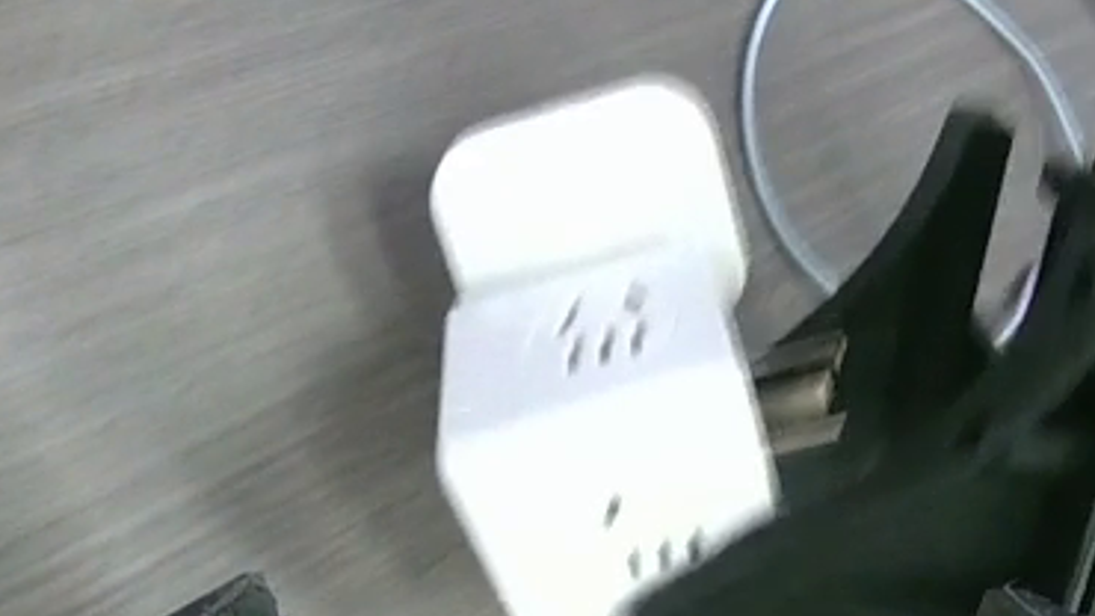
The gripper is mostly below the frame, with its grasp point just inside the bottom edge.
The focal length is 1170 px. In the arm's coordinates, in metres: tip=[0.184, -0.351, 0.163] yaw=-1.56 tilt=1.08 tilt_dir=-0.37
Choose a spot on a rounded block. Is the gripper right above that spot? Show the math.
Rounded block: pixel (587, 193)
Spot straight below the gripper: (278, 591)
Gap right in the image ~ 0.050 m
Gap up in the image ~ 0.089 m
Image right, in the arm's axes = (cos(yaw), sin(yaw)) = (cos(-1.56), sin(-1.56)) = (0.011, -1.000)
Image up, in the arm's axes = (-sin(yaw), cos(yaw)) = (1.000, 0.011)
Move = gap right * image right + gap up * image up = 0.050 * (0.011, -1.000) + 0.089 * (1.000, 0.011) = (0.090, -0.049) m
Target = tip + move = (0.184, -0.351) + (0.090, -0.049) = (0.274, -0.400) m
Length of the move = sqrt(0.090**2 + (-0.049)**2) = 0.102 m
Lined up (within 0.02 m)? 0.102 >= 0.02, so no
